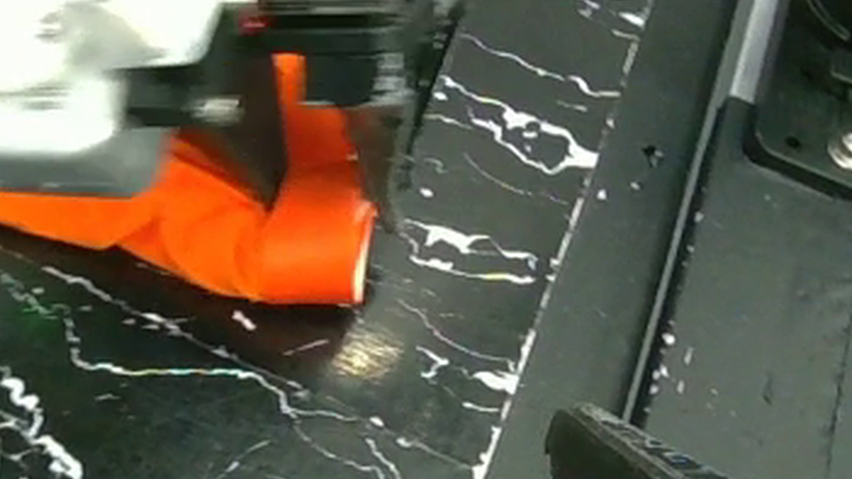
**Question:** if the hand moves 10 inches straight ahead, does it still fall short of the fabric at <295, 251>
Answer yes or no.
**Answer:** no

